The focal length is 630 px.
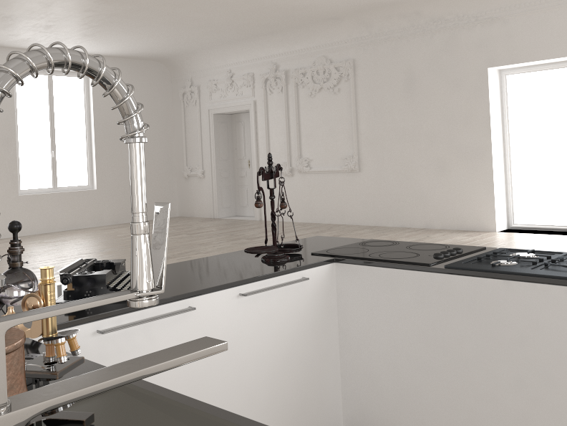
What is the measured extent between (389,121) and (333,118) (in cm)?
126

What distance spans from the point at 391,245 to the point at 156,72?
42.5 feet

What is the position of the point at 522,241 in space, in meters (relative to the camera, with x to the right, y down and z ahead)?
(3.35, 0.38, 9.09)

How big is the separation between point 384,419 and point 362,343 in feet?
1.05

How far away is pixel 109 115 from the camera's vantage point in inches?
557

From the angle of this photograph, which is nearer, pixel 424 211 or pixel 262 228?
pixel 424 211

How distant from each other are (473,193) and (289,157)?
4009 millimetres

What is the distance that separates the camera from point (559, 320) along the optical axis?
88.0 inches

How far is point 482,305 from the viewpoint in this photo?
242 centimetres

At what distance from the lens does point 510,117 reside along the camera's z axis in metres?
10.5

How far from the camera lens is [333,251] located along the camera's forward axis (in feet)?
9.92

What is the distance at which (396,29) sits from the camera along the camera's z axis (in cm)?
1095

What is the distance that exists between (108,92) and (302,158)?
12.2 meters

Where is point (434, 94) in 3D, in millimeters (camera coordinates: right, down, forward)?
(2546, -2002, 10635)

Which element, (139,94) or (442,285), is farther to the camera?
(139,94)

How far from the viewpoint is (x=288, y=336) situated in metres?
2.66

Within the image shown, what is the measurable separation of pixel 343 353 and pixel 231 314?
70cm

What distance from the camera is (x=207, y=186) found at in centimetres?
1485

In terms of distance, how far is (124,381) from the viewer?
61 cm

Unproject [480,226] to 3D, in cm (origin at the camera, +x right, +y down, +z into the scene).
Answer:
(316, 21, 1036)

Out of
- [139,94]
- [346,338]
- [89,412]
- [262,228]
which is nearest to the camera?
[89,412]

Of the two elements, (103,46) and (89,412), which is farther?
(103,46)

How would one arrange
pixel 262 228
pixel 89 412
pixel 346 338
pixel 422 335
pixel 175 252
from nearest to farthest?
pixel 89 412, pixel 422 335, pixel 346 338, pixel 175 252, pixel 262 228
